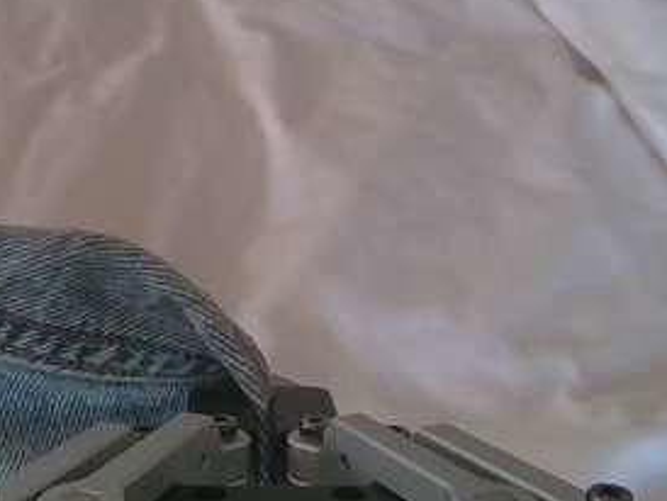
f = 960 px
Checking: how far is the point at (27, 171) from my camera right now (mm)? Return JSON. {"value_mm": 503}
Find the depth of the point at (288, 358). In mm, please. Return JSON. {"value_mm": 442}
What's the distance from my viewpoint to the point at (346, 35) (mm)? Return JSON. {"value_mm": 649}
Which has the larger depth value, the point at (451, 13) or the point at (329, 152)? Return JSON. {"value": "point at (451, 13)"}
